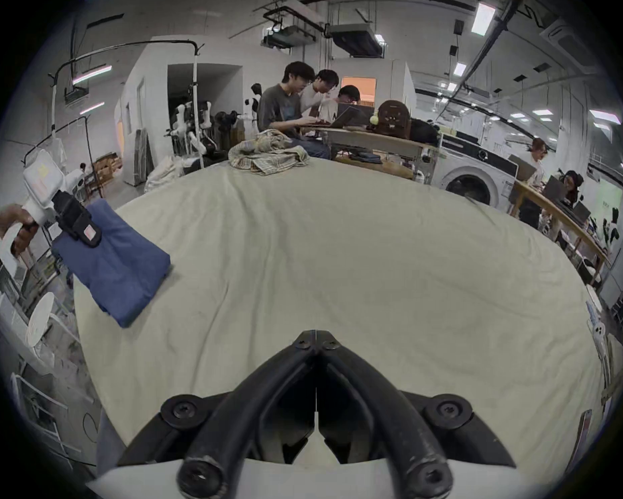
Quick sanity check: the point at (445,184) more than 0.41 m out from the camera?
Options: No | Yes
Answer: Yes
Is the point at (273,83) more remote from the camera than the point at (451,324)?
Options: No | Yes
Answer: Yes
Depth estimate for the point at (358,334), please.
Options: 0.045 m | 0.095 m | 0.200 m | 0.424 m
Answer: 0.200 m
Is the point at (320,239) nearer the camera than the point at (422,313) is?
Options: Yes | No
Answer: No
how far is the point at (358,334) from the point at (320,239) in real life
Options: 0.518 m | 0.311 m | 0.112 m | 0.187 m
Answer: 0.187 m
what is distance of the point at (246,209) to the camera
Options: 0.425 m | 0.961 m | 0.639 m | 0.283 m
Answer: 0.425 m
how far is the point at (422,313) from the point at (451,324) in real life
Options: 0.048 m | 0.023 m | 0.011 m | 0.100 m
Answer: 0.048 m
